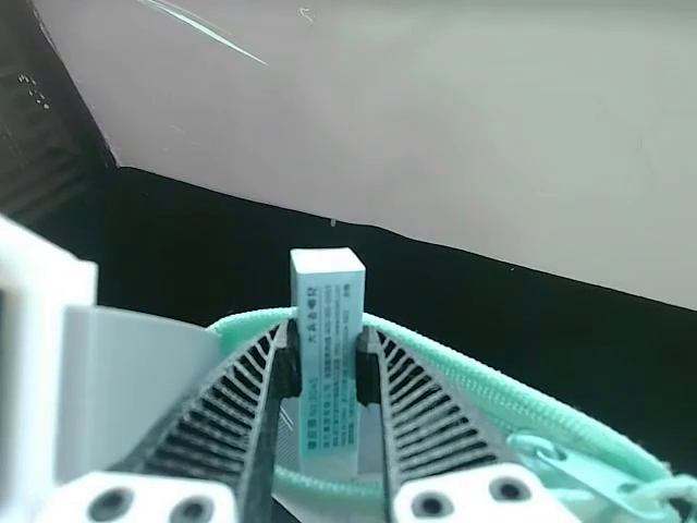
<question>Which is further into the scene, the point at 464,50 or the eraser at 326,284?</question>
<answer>Farther: the point at 464,50</answer>
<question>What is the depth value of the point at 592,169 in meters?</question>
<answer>Somewhere near 0.336 m.</answer>
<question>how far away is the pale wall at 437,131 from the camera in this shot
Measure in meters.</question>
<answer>It's roughly 0.377 m from the lens.</answer>
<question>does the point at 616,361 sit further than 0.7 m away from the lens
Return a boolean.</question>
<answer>false</answer>
